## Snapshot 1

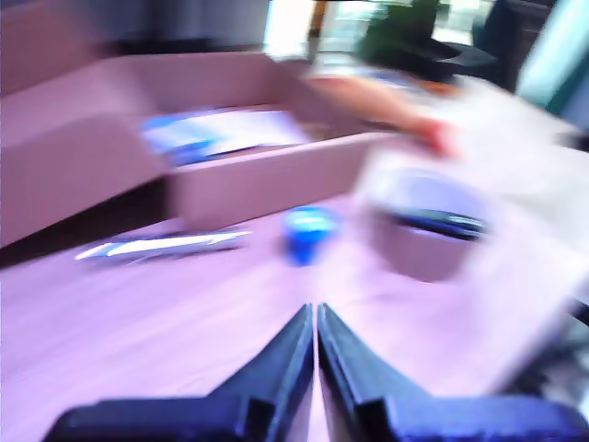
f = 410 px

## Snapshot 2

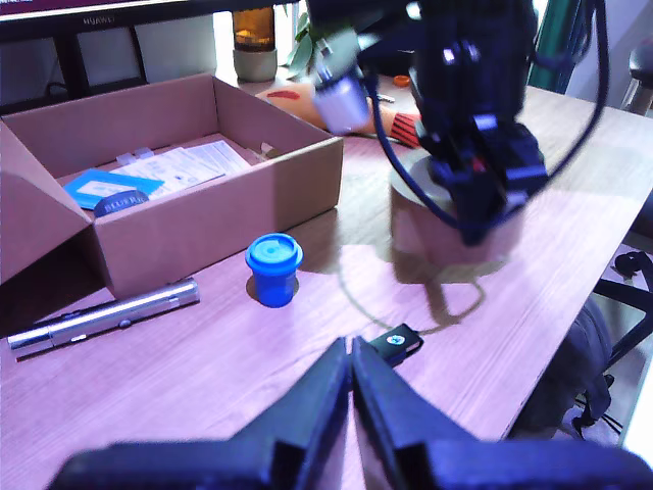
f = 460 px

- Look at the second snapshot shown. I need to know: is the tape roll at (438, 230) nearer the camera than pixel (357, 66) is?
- nope
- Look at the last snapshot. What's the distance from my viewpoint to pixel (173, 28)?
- 26.1 inches
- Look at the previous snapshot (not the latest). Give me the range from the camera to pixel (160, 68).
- 17.6 inches
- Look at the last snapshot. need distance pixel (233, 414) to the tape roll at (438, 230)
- 7.1 inches
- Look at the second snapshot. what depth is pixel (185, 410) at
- 10.0 inches
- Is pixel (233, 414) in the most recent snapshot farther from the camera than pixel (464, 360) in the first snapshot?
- nope
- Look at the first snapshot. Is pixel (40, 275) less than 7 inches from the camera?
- nope
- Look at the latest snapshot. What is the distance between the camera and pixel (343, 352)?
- 4.6 inches
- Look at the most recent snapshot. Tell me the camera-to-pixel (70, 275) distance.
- 13.0 inches
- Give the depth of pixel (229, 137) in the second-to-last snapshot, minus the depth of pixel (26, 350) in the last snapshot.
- 7.8 inches
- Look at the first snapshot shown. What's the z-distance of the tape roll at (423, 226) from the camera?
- 12.9 inches
